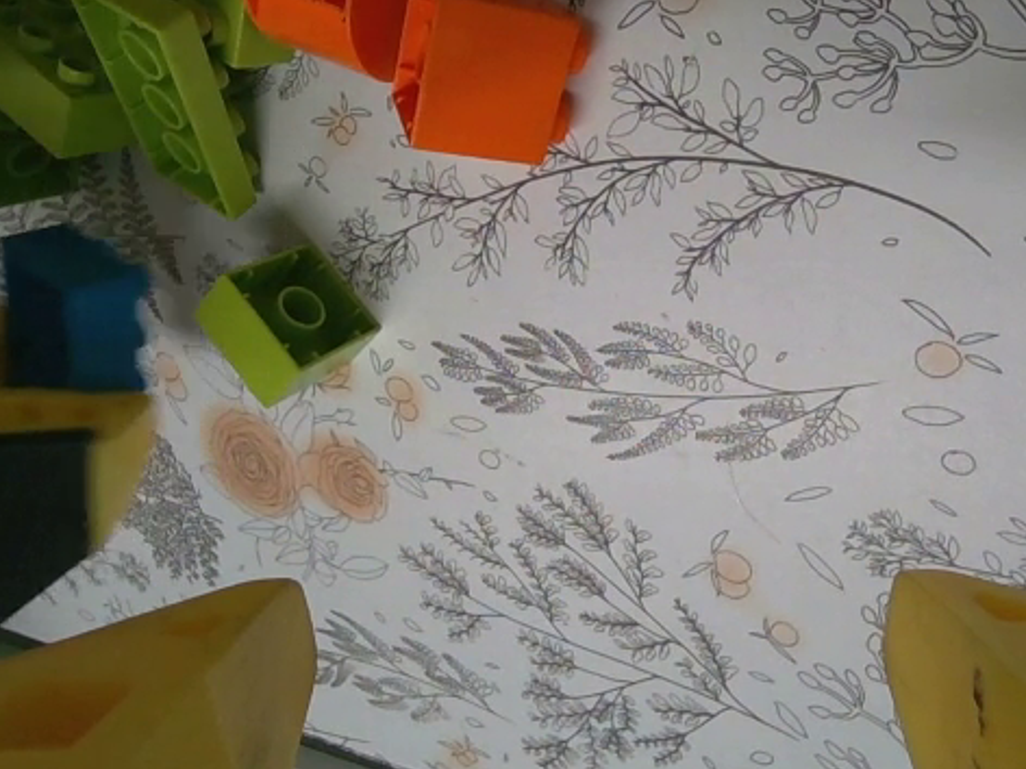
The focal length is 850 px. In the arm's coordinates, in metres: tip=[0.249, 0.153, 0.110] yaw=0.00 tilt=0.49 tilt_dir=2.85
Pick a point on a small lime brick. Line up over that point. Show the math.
Small lime brick: at (285, 320)
Going straight down, the gripper lands at: (810, 331)
Offset right in the picture ≈ -0.126 m
Offset up in the picture ≈ -0.008 m
Picture right, in the arm's axes = (cos(yaw), sin(yaw)) = (cos(0.00), sin(0.00)) = (1.000, 0.000)
Picture up, in the arm's axes = (-sin(yaw), cos(yaw)) = (0.000, 1.000)
Move = offset right × picture right + offset up × picture up = -0.126 × (1.000, 0.000) + (-0.008) × (0.000, 1.000) = (-0.126, -0.008) m
Target = tip + move = (0.249, 0.153) + (-0.126, -0.008) = (0.123, 0.145) m
Length of the move = √((-0.126)² + (-0.008)²) = 0.126 m
Already lined up (within 0.02 m)? 0.126 ≥ 0.02, so no
